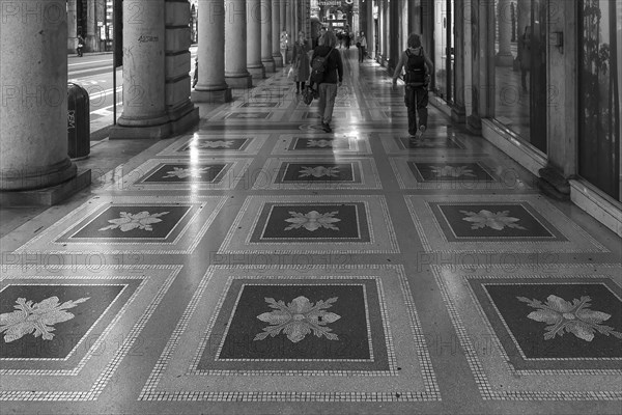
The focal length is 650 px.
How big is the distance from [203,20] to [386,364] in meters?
13.1

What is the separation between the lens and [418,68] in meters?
9.83

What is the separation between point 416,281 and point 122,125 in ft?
24.8

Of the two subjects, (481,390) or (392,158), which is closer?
(481,390)

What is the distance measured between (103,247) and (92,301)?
3.69ft

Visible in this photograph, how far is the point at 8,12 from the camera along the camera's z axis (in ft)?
19.9

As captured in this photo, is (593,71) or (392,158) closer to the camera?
(593,71)

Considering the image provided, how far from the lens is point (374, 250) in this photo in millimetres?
5012

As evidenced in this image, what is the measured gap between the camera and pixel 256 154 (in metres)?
9.20

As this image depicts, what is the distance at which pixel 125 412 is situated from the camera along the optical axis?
9.32 ft

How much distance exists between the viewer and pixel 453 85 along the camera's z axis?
42.0ft

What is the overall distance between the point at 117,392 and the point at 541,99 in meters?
6.02

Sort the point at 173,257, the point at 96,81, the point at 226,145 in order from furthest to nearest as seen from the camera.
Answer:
the point at 96,81
the point at 226,145
the point at 173,257

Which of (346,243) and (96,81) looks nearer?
(346,243)

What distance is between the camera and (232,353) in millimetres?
3381

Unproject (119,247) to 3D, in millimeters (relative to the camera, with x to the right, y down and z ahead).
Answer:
(-1500, 313, 5129)

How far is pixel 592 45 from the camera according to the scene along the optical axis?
19.4ft

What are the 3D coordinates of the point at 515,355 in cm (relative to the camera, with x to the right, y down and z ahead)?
(104, 75, 333)

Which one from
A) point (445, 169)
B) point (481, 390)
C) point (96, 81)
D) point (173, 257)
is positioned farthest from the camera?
point (96, 81)

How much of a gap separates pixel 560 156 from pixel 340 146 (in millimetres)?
3778

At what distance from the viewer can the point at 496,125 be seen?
9891mm

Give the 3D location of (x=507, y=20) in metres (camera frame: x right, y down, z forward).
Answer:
(2.73, -2.60, 9.10)

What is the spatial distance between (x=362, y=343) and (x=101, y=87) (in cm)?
2085
